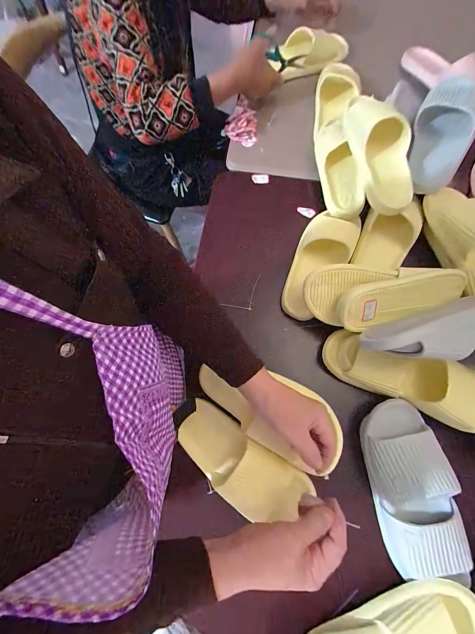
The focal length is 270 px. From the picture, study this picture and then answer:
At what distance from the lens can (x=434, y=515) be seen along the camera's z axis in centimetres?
40.8

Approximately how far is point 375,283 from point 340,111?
411mm

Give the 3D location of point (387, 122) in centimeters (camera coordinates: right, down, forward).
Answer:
(26.3, -34.2, 47.9)

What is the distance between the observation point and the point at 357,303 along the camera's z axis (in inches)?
17.30

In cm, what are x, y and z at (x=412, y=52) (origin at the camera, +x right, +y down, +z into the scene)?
(43.8, -66.0, 68.3)

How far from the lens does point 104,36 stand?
54.5 centimetres

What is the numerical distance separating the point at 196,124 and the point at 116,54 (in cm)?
18.7

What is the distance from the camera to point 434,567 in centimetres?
39.2

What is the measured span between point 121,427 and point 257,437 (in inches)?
10.60

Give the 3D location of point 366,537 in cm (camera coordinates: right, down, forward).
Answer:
(21.3, 36.3, 45.0)

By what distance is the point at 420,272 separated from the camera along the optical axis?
467 millimetres

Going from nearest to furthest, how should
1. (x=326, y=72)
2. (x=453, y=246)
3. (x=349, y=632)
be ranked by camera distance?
(x=349, y=632), (x=453, y=246), (x=326, y=72)

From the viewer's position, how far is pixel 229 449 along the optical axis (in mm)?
447

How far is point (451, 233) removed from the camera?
1.660 feet

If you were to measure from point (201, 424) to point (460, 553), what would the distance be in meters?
0.42

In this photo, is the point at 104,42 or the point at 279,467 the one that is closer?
the point at 279,467

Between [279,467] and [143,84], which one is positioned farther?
[143,84]

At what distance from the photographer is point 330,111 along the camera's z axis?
60.3cm

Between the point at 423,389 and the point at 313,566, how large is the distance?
0.945ft

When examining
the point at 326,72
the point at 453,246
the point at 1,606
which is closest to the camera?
the point at 1,606

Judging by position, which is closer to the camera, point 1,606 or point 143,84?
point 1,606

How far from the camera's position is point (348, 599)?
41.1 centimetres

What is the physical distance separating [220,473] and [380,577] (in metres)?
0.29
